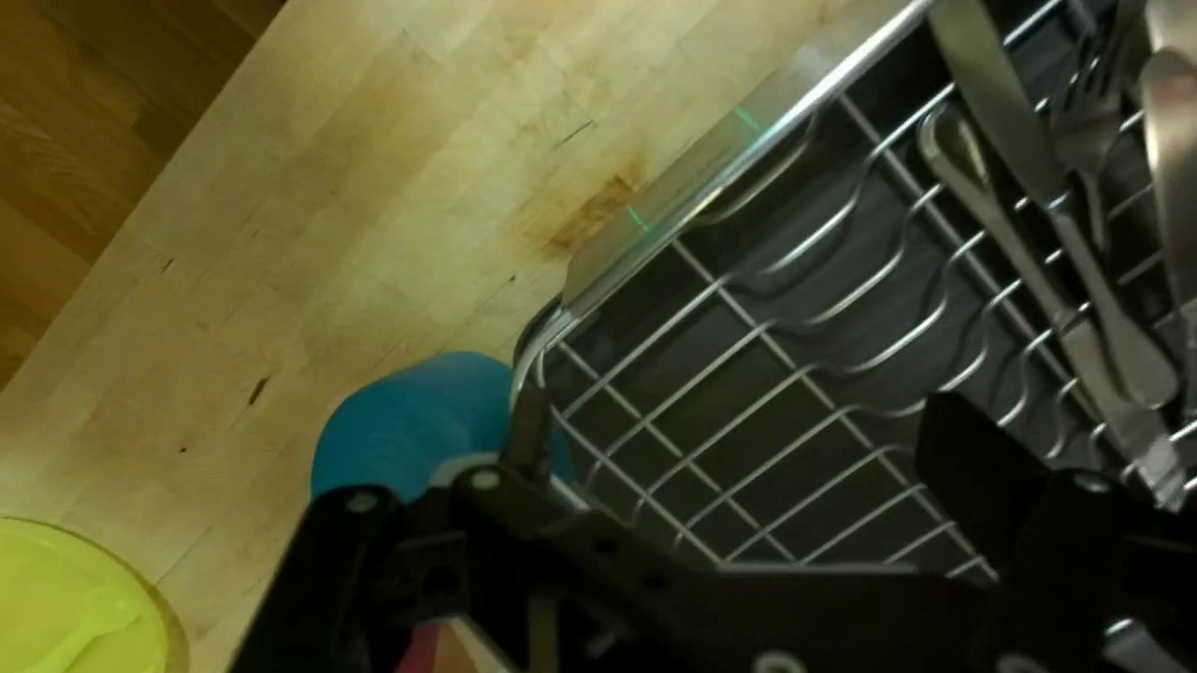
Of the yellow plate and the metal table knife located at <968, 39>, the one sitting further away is the yellow plate.
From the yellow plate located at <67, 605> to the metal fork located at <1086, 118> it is 64.5 centimetres.
